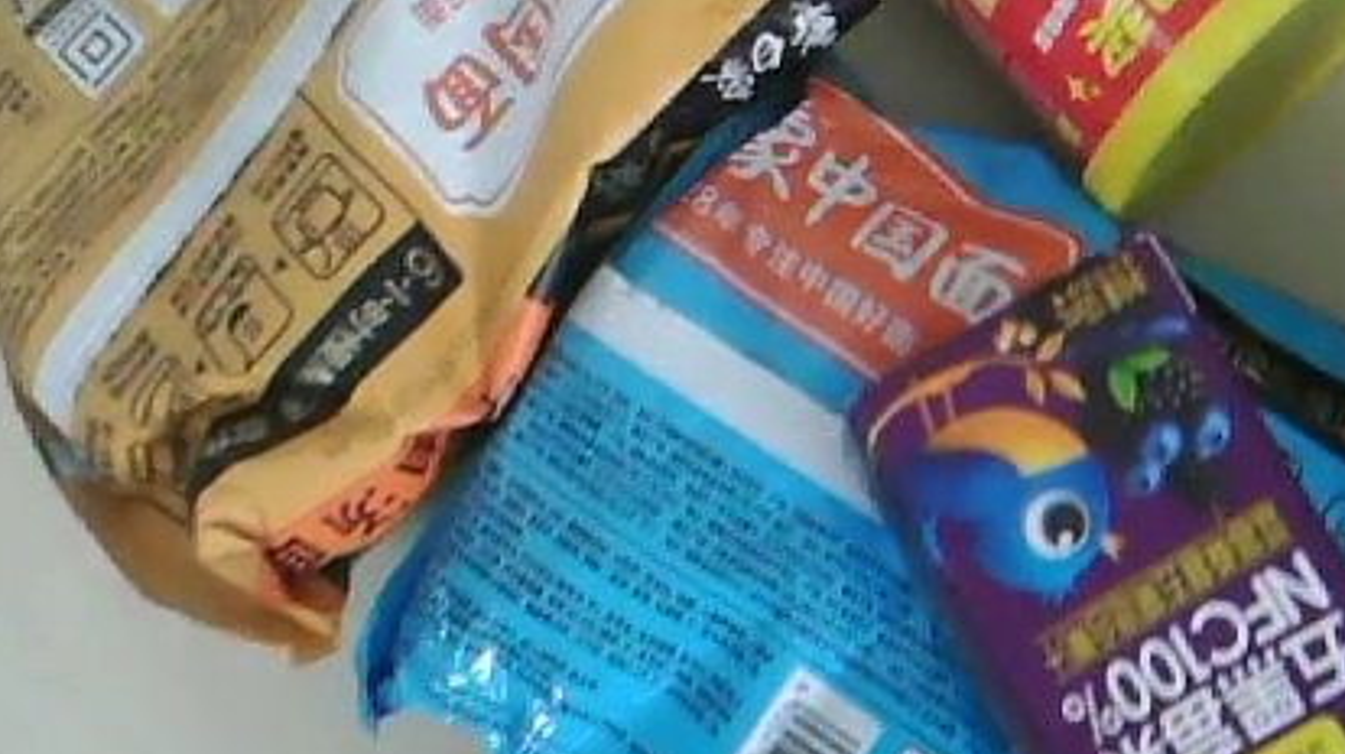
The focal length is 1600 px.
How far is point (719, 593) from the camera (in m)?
0.25
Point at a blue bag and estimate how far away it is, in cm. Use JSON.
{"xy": [664, 632], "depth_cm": 24.9}
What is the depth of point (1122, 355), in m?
0.22
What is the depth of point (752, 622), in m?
0.25
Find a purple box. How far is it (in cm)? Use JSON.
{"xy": [1158, 586], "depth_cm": 21.4}
